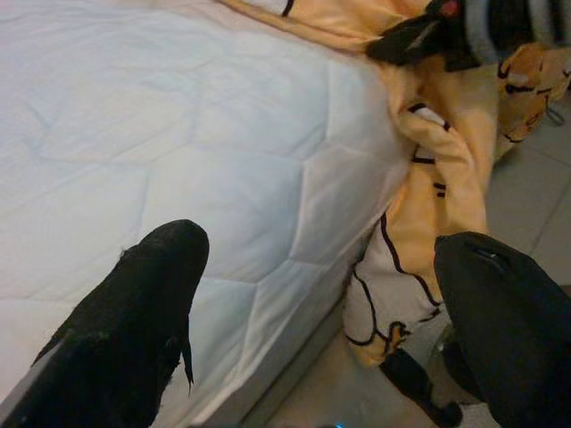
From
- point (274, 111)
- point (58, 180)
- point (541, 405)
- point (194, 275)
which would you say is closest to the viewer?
point (541, 405)

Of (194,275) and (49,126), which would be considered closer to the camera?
(194,275)

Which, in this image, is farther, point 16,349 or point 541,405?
point 16,349

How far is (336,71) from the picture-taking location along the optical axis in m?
0.337

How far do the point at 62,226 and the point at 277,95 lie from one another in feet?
0.643

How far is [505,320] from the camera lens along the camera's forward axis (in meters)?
0.071

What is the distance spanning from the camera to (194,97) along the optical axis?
12.30 inches

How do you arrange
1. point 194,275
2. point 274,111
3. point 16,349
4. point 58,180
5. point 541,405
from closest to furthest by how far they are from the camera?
point 541,405 < point 194,275 < point 16,349 < point 58,180 < point 274,111

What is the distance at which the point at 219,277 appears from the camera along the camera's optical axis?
0.848 ft

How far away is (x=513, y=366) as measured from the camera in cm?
6.8

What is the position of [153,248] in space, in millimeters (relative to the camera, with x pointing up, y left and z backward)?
(-7, 29, -80)

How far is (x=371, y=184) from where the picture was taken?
0.343m

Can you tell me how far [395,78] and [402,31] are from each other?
0.041 metres

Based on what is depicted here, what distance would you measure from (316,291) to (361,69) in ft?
0.698

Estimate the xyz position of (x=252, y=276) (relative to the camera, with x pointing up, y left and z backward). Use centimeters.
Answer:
(-4.5, 2.6, -27.2)

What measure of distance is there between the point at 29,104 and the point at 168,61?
12.2 cm

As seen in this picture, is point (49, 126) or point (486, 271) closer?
point (486, 271)

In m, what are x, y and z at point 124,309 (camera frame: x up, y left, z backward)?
(-0.016, 0.028, -0.062)

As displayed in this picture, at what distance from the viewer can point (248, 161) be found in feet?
0.947

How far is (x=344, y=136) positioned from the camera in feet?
1.055

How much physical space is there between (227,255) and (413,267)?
0.214 meters

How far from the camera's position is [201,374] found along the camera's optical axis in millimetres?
254

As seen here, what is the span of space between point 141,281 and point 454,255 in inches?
2.89
